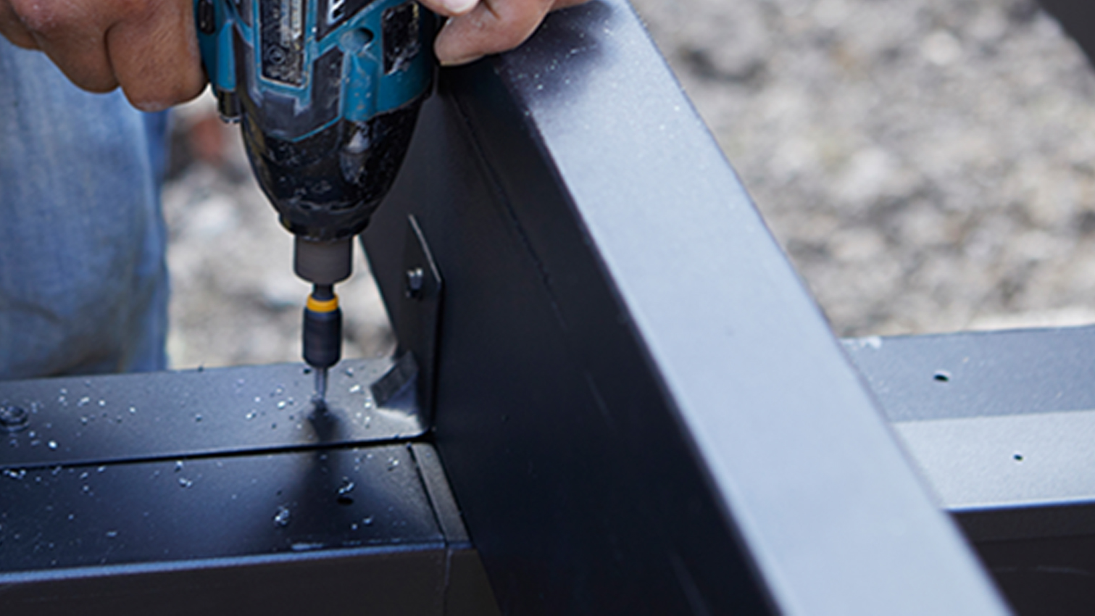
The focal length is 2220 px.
From where the picture was taken, the metal angle bracket at pixel (406,314) is about 0.765 m away.
The distance from the camera to the surface at (543,130) comes out to 0.606 m.
Of the surface at (277,46) and the surface at (117,184), the camera is farther from the surface at (117,184).
The camera sees the blue and black power tool at pixel (305,68) at a depth of 0.666 m.
